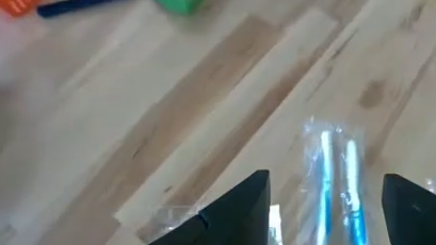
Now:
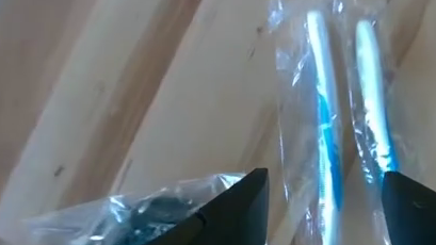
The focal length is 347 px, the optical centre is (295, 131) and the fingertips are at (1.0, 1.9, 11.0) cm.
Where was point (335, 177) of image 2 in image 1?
[327, 215]
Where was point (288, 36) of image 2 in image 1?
[311, 141]
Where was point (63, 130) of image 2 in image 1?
[178, 167]
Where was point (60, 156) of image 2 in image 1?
[171, 181]
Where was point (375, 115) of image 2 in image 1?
[353, 189]
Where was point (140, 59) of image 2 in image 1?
[228, 141]
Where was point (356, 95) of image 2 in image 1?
[344, 177]
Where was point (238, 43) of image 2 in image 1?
[284, 141]
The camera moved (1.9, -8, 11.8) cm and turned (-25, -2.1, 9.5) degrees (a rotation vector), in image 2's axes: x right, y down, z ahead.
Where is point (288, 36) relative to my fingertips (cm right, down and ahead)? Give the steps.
In image 1: (311, 141)
Lens distortion: small
Without the rotation = (311, 141) rotated by (25, 2.1, -9.5) degrees = (314, -23)
Parallax in y = -23 - 36 = -59 px
Pixels from centre = -23 - 131 = -154 px
Depth = (focal length * move down - pixels from centre * move ahead) / parallax = (347 * (-8) - (-154) * 11.8) / (-59) = (-2776 - (-1817.2)) / (-59) = -958.8 / (-59) = 16.3 cm
Right of the camera = (x - centre x) * depth / focal length = (288 - 295) * 16.3 / 347 = -0.3 cm
Down from the camera = (y - centre y) * depth / focal length = (36 - 131) * 16.3 / 347 = -4.5 cm
Offset = (right, down, depth) - fingertips = (-0.3, -4.5, 16.3) - (1.0, 1.9, 11.0) = (-1.3, -6.4, 5.3) cm
Between the fingers? no
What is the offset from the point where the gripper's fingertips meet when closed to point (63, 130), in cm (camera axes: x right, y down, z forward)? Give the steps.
In image 1: (178, 167)
Lens distortion: small
Without the rotation = (178, 167) rotated by (25, 2.1, -9.5) degrees = (183, 31)
Parallax in x = 183 - 63 = 120 px
Pixels from centre = 183 - 295 = -112 px
Depth = (focal length * move right - pixels from centre * move ahead) / parallax = (347 * 1.9 - (-112) * 11.8) / 120 = (659.3 - (-1321.6)) / 120 = 1980.9 / 120 = 16.5 cm
Right of the camera ~ -11.2 cm
Down from the camera ~ 0.0 cm
Offset = (right, down, depth) - fingertips = (-11.2, 0.0, 16.5) - (1.0, 1.9, 11.0) = (-12.2, -1.9, 5.5) cm
Between the fingers? no
